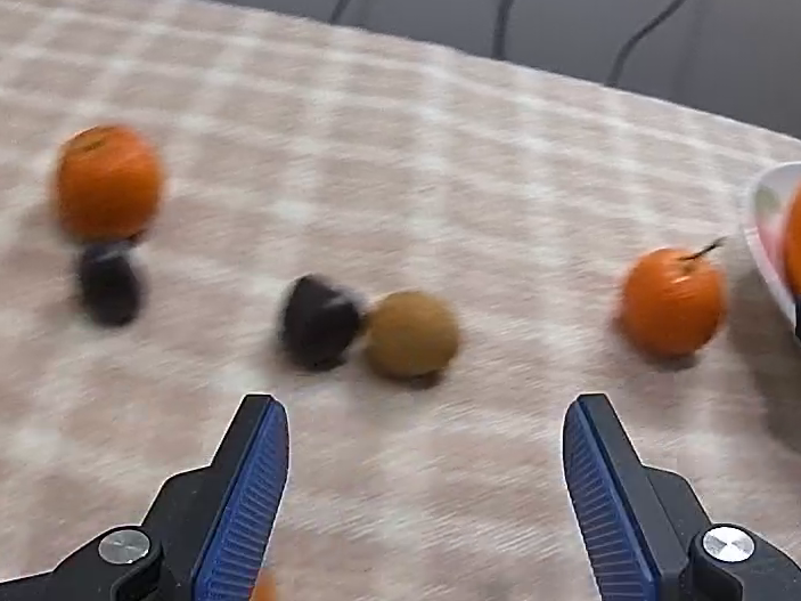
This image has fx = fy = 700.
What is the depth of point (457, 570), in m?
0.160
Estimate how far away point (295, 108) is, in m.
0.297
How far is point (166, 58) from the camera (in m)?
0.306
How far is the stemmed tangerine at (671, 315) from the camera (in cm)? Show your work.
Actual size ≈ 4.0 cm
Edges: (663, 247), (678, 363)
Apparent size = sqrt((678 - 663)^2 + (363 - 247)^2) = 117 px
Distance from the camera = focal length * actual size / apparent size = 700 * 4.0 / 117 = 23.9 cm
